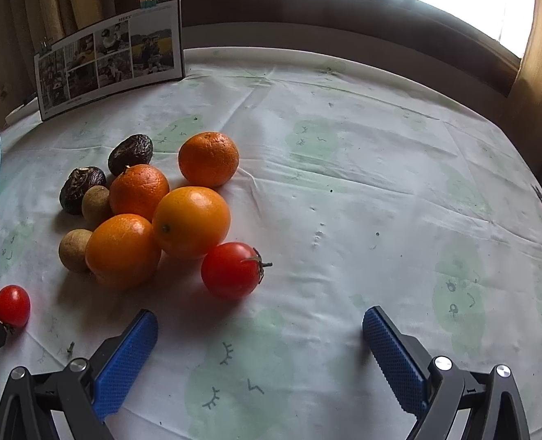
Q1. How far off is the point at (306, 366) from the point at (328, 128), in m?
A1. around 0.199 m

Q2. is the point at (401, 184) nearer to camera compared to the point at (306, 366)
A2. no

Q3. So how far away from us is the point at (328, 128) in this picture, in m?
A3. around 0.222 m

